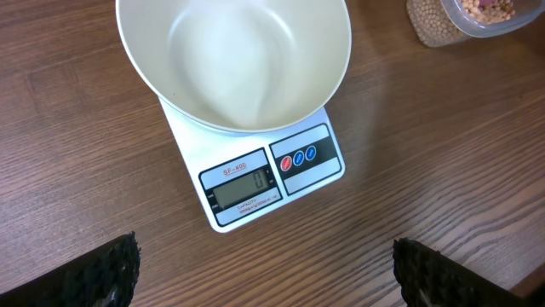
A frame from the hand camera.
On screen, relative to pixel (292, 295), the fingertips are higher.
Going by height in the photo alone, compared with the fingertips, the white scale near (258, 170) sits higher.
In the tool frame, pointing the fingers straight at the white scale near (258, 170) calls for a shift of 1.4 cm to the left and 6.0 cm down.
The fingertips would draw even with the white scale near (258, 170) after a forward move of 16.4 cm.
